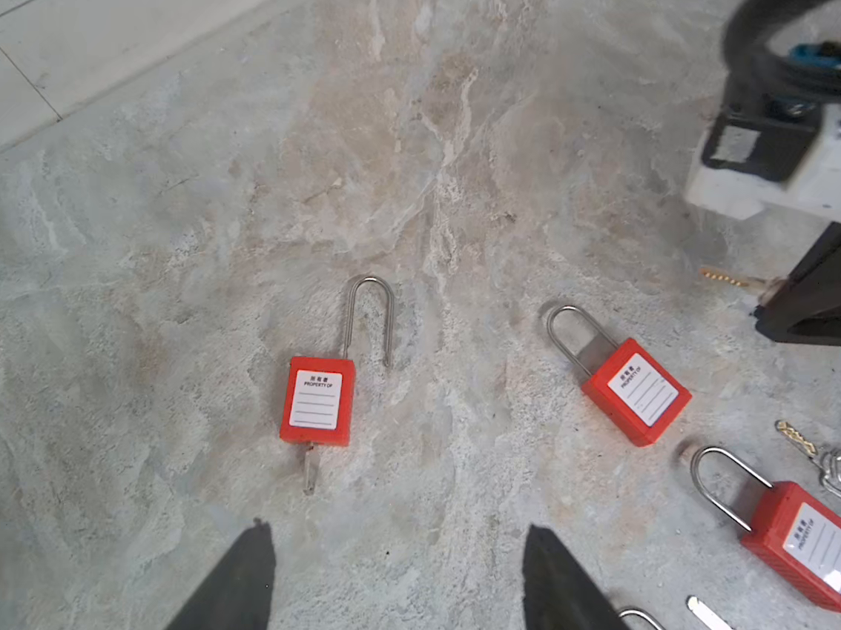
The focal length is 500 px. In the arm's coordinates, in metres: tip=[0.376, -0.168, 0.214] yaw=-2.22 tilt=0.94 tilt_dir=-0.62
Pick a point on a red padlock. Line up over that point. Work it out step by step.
Red padlock: at (322, 379)
Where the gripper would land: (403, 545)
Offset right in the picture ≈ -0.046 m
Offset up in the picture ≈ 0.083 m
Picture right, in the arm's axes = (cos(yaw), sin(yaw)) = (cos(-2.22), sin(-2.22)) = (-0.605, -0.797)
Picture up, in the arm's axes = (-sin(yaw), cos(yaw)) = (0.797, -0.605)
Move = offset right × picture right + offset up × picture up = -0.046 × (-0.605, -0.797) + 0.083 × (0.797, -0.605) = (0.094, -0.014) m
Target = tip + move = (0.376, -0.168) + (0.094, -0.014) = (0.470, -0.182) m
Length of the move = √(0.094² + (-0.014)²) = 0.095 m
Lined up to begin with (within 0.02 m)? 0.095 ≥ 0.02, so no
